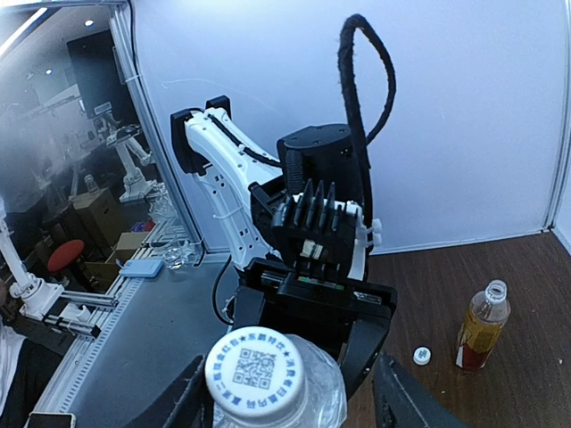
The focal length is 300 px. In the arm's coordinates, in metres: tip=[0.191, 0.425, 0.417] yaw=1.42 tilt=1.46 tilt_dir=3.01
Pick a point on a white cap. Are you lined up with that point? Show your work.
White cap: at (254, 365)
Where the gripper would land if it went straight down: (294, 374)
Gap right in the image ≈ -0.008 m
Gap up in the image ≈ -0.006 m (as if seen from straight overhead; perspective puts the point's pixel above the landing spot)
Image right, in the arm's axes = (cos(yaw), sin(yaw)) = (cos(1.42), sin(1.42)) = (0.150, 0.989)
Image up, in the arm's axes = (-sin(yaw), cos(yaw)) = (-0.989, 0.150)
Move = gap right × image right + gap up × image up = -0.008 × (0.150, 0.989) + (-0.006) × (-0.989, 0.150) = (0.005, -0.009) m
Target = tip + move = (0.191, 0.425) + (0.005, -0.009) = (0.196, 0.416) m
Length of the move = √(0.005² + (-0.009)²) = 0.010 m
Lined up (within 0.02 m)? 0.010 < 0.02, so yes
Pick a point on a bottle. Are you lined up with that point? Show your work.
Bottle: at (488, 311)
Where the gripper would land if it went straight down: (294, 374)
Gap right in the image ≈ 0.232 m
Gap up in the image ≈ 0.173 m
Image right, in the arm's axes = (cos(yaw), sin(yaw)) = (cos(1.42), sin(1.42)) = (0.150, 0.989)
Image up, in the arm's axes = (-sin(yaw), cos(yaw)) = (-0.989, 0.150)
Move = gap right × image right + gap up × image up = 0.232 × (0.150, 0.989) + 0.173 × (-0.989, 0.150) = (-0.136, 0.255) m
Target = tip + move = (0.191, 0.425) + (-0.136, 0.255) = (0.055, 0.680) m
Length of the move = √((-0.136)² + 0.255²) = 0.289 m
Lined up (within 0.02 m)? 0.289 ≥ 0.02, so no
